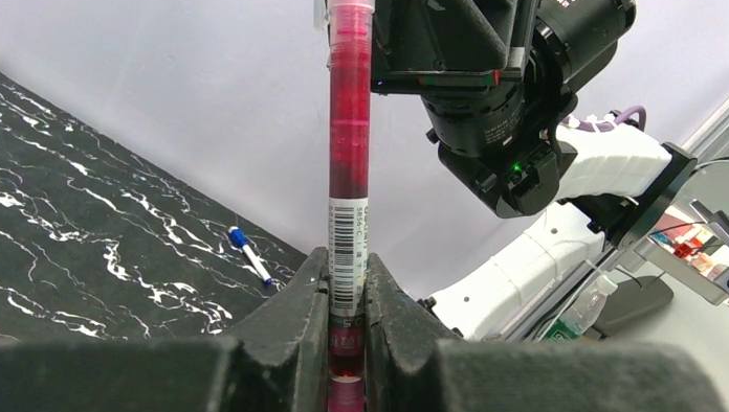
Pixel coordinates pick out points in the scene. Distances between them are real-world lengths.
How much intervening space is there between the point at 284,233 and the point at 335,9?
67.7 cm

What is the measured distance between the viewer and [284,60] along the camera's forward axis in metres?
0.683

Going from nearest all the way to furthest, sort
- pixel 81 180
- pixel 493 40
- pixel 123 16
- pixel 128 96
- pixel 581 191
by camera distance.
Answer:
pixel 493 40, pixel 581 191, pixel 81 180, pixel 123 16, pixel 128 96

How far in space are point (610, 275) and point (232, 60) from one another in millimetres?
716

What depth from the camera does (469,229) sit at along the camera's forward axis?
0.774 m

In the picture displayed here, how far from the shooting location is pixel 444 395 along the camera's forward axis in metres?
0.034

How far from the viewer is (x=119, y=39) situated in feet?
2.242

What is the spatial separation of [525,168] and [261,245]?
0.495 metres

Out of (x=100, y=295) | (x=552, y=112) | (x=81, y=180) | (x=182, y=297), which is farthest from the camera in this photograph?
(x=81, y=180)

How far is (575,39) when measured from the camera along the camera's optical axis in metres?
0.242

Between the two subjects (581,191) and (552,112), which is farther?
(581,191)

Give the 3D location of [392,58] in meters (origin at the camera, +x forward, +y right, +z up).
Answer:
(0.173, 0.011, 0.057)

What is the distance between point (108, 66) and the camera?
69.9 centimetres

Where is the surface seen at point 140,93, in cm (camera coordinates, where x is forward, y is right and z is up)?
(71.2, -35.7, 18.0)

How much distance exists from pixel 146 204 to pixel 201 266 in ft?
0.415

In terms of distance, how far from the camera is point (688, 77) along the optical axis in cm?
66.6

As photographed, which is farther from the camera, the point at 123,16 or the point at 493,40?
the point at 123,16

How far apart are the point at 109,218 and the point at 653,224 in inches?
24.60

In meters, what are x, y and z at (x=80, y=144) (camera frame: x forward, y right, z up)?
(0.633, -0.407, 0.088)

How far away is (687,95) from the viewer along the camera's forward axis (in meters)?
0.676

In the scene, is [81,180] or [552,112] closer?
[552,112]

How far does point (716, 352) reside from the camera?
2273 millimetres

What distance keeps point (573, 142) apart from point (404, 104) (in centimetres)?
38.0
